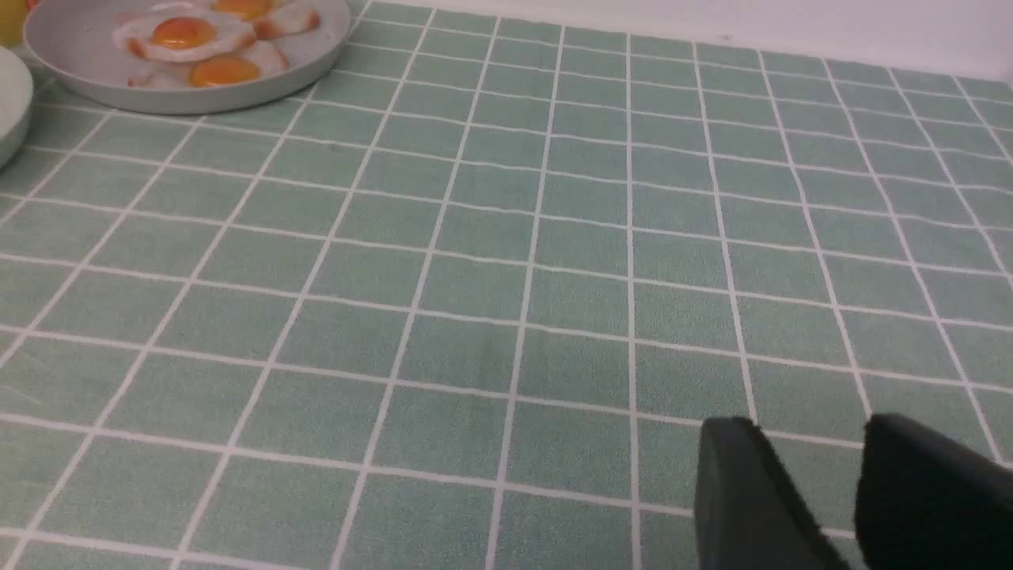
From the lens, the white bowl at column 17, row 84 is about 38.9 cm away.
